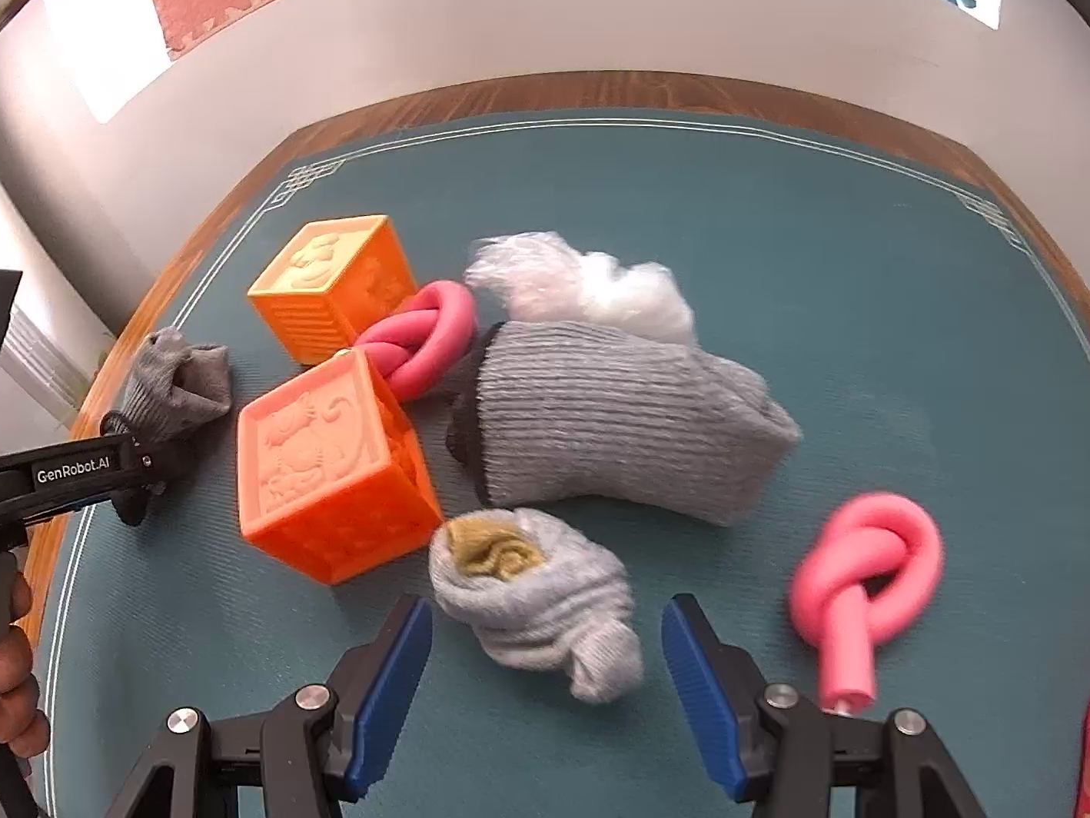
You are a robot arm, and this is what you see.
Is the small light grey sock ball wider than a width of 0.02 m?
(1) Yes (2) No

(1) Yes

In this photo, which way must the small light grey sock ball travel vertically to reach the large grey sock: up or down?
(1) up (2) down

(1) up

